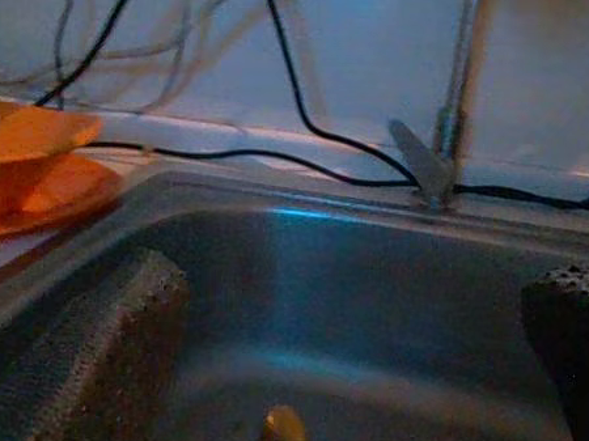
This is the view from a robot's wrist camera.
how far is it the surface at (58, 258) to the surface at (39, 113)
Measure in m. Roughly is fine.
A string stretched from the surface at (58, 258) to the surface at (39, 113) would measure 0.18m.
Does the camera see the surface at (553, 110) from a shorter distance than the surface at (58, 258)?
No
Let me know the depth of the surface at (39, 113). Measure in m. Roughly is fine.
The camera is separated from the surface at (39, 113) by 0.47m.
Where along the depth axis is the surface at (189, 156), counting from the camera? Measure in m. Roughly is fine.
The scene depth at the surface at (189, 156) is 0.56m.
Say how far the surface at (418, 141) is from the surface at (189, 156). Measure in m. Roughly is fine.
The distance from the surface at (418, 141) to the surface at (189, 156) is 0.25m.
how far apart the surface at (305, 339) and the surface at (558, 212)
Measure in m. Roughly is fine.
Going straight from the surface at (305, 339) to the surface at (558, 212) covers 0.27m.
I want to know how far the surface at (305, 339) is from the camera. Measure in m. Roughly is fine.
The distance between the lens and the surface at (305, 339) is 0.50m.
